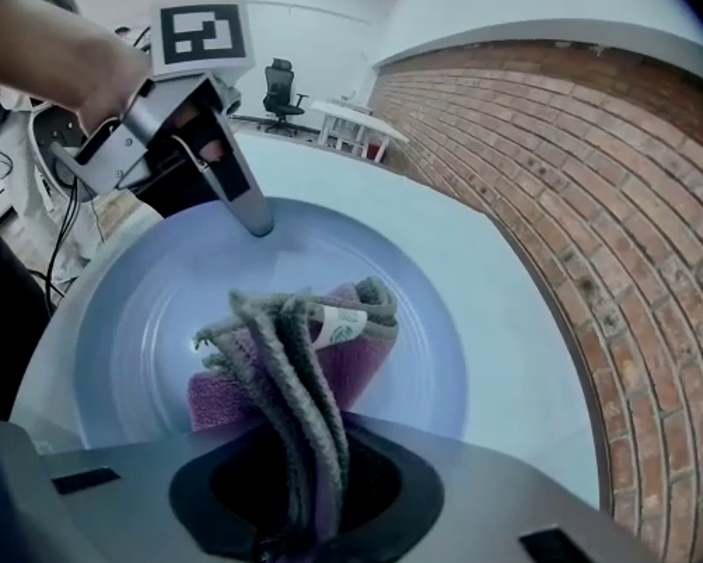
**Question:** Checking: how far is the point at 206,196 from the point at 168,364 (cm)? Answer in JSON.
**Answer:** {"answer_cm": 13.4}

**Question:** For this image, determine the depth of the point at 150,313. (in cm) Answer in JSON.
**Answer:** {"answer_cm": 10.0}

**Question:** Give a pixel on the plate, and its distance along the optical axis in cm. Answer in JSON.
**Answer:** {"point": [136, 350], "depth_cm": 8.5}

